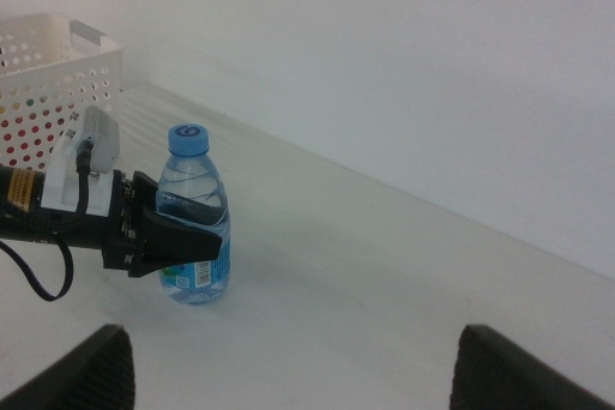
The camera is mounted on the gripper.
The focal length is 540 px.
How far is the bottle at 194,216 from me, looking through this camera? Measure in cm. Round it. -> 44 centimetres
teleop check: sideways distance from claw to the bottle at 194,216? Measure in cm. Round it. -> left: 7 centimetres
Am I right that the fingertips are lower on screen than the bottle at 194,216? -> yes
